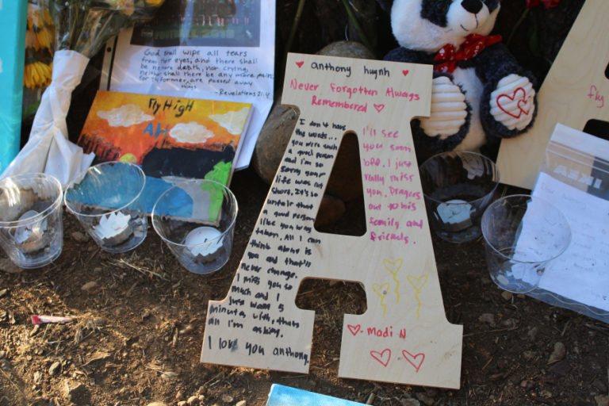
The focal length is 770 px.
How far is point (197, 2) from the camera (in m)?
0.982
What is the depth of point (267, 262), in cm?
77.3
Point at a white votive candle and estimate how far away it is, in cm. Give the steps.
Location: (113, 227)
Edge pixels: (93, 231), (128, 224)
Span in the image = √((128 − 93)² + (231 − 224)²) = 36 px
True span ≈ 4.1 cm
Distance = focal length × true span / span in the image = 770 × 4.1 / 36 = 87.7 cm
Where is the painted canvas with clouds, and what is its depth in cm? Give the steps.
Location: (165, 136)
Edge pixels: (82, 130), (238, 143)
Span in the image = √((238 − 82)² + (143 − 130)²) = 157 px
True span ≈ 18.9 cm
Distance = focal length × true span / span in the image = 770 × 18.9 / 157 = 92.7 cm
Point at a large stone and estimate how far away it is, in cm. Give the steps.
Location: (285, 128)
Edge pixels: (271, 182), (342, 41)
Span in the image = √((342 − 271)² + (182 − 41)²) = 158 px
True span ≈ 18.1 cm
Distance = focal length × true span / span in the image = 770 × 18.1 / 158 = 88.2 cm
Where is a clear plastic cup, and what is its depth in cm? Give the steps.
Location: (522, 240)
Edge pixels: (507, 290), (536, 197)
Span in the image = √((536 − 507)² + (290 − 197)²) = 97 px
True span ≈ 10.6 cm
Distance = focal length × true span / span in the image = 770 × 10.6 / 97 = 84.1 cm
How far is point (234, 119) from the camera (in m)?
0.930
